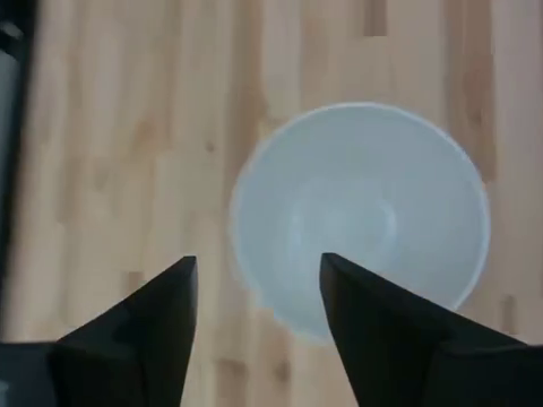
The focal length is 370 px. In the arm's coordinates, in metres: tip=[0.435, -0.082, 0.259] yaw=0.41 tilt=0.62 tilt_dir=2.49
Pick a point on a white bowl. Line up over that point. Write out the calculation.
White bowl: at (359, 187)
Going straight down, the gripper lands at: (324, 273)
Gap right in the picture ≈ 0.036 m
Gap up in the picture ≈ 0.081 m
Picture right, in the arm's axes = (cos(yaw), sin(yaw)) = (cos(0.41), sin(0.41)) = (0.917, 0.399)
Picture up, in the arm's axes = (-sin(yaw), cos(yaw)) = (-0.399, 0.917)
Move = gap right × picture right + gap up × picture up = 0.036 × (0.917, 0.399) + 0.081 × (-0.399, 0.917) = (0.001, 0.089) m
New position = tip + move = (0.435, -0.082) + (0.001, 0.089) = (0.436, 0.007) m
Distance to move = √(0.001² + 0.089²) = 0.089 m
Lined up to begin with (within 0.02 m)? 0.089 ≥ 0.02, so no
